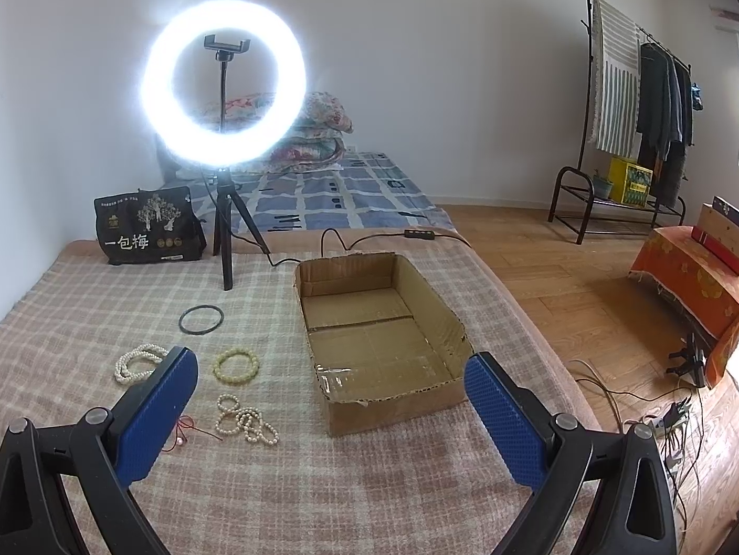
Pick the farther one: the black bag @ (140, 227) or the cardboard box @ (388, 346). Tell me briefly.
I think the black bag.
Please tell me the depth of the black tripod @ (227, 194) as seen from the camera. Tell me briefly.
Looks like 53.3 centimeters.
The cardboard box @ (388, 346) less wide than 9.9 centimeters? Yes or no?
no
